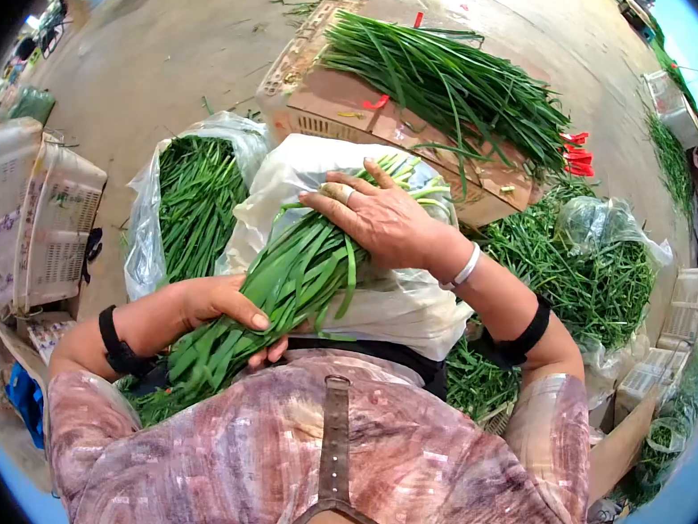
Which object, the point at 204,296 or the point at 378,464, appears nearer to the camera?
the point at 378,464

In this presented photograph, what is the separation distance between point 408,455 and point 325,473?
69 millimetres

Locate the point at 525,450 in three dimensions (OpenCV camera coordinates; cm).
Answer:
(14.6, 15.9, 15.2)

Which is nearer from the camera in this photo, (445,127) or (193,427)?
(193,427)

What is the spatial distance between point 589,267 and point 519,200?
0.447 metres

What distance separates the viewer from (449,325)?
0.387 m

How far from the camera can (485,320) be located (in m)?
0.262

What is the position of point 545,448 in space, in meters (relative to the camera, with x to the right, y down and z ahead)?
(0.158, 0.152, 0.139)

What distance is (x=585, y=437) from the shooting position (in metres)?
0.130

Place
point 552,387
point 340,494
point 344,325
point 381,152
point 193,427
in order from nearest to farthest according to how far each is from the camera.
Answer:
1. point 340,494
2. point 193,427
3. point 552,387
4. point 344,325
5. point 381,152

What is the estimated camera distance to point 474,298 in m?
0.255

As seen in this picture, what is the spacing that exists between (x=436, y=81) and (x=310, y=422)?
0.480 m

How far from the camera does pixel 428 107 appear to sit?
0.386 m

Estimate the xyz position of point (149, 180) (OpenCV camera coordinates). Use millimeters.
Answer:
(-541, -220, 566)

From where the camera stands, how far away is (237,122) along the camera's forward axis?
631 mm

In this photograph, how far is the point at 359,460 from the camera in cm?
15.6

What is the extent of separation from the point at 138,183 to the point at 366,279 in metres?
0.726

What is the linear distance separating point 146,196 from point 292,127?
44.0cm

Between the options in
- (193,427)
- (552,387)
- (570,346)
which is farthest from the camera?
(570,346)

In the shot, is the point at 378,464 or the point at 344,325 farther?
the point at 344,325

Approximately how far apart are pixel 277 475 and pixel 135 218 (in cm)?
76.6

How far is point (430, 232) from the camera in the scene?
26.3 centimetres

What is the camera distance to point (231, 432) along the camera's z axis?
0.155 meters
